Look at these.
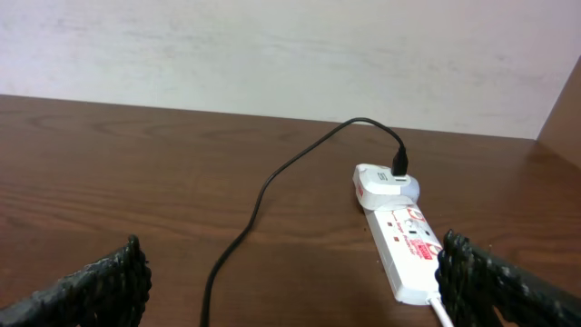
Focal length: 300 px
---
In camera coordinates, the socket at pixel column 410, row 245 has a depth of 30.7 centimeters.
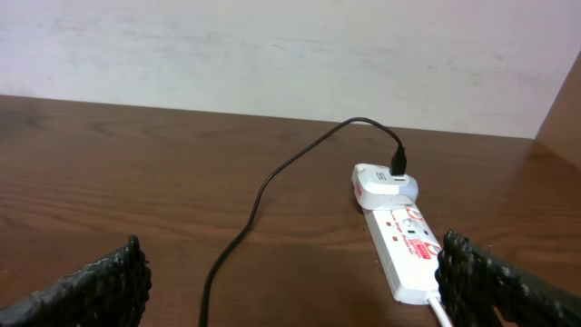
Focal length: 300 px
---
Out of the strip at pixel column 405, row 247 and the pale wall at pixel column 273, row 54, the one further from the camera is the pale wall.
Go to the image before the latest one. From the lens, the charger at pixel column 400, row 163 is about 34.8 centimeters away.
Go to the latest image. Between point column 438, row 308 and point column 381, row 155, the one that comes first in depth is point column 438, row 308.
